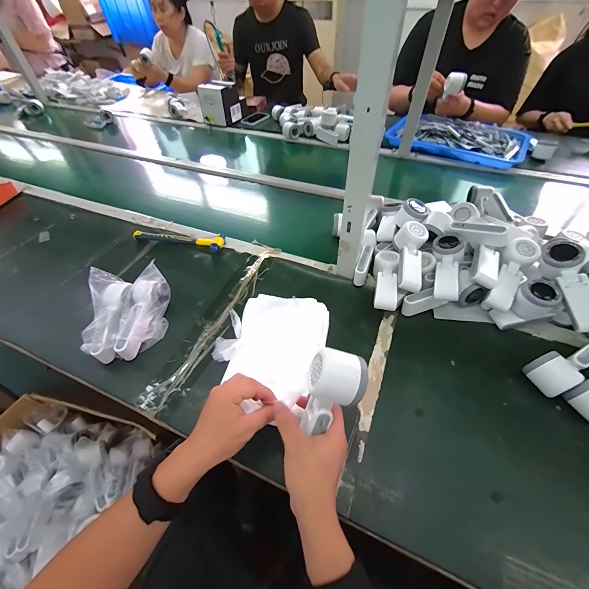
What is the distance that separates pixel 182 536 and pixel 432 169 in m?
1.254

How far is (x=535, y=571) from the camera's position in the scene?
1.096 feet

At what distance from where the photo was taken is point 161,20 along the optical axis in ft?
4.796

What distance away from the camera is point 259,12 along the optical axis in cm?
129.9

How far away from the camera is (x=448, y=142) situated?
1.016 meters

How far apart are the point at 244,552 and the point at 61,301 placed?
62.7 centimetres

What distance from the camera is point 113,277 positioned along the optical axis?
57.2 cm

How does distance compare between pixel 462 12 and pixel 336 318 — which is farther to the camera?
pixel 462 12

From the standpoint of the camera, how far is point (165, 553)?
1.588ft

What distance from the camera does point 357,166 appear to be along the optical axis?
453 mm

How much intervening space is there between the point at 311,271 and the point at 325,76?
4.255 ft

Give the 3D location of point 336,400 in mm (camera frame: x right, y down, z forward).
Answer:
(47, 118, 314)

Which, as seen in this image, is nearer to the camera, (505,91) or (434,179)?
(434,179)

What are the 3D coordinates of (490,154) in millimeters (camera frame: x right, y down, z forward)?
(671, -478, 966)

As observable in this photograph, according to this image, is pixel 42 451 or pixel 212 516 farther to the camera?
pixel 42 451

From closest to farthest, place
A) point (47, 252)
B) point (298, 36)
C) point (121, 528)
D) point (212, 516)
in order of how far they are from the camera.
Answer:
point (121, 528) → point (212, 516) → point (47, 252) → point (298, 36)

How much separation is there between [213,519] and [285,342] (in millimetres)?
352

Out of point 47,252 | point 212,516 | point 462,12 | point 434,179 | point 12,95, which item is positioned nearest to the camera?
point 212,516

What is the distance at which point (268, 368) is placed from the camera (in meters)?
0.460

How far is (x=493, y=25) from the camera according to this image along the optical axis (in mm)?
1118

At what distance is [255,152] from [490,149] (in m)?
2.143

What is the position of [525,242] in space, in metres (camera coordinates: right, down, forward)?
(0.447, -0.100, 0.548)

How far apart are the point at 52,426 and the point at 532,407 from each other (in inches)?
44.19
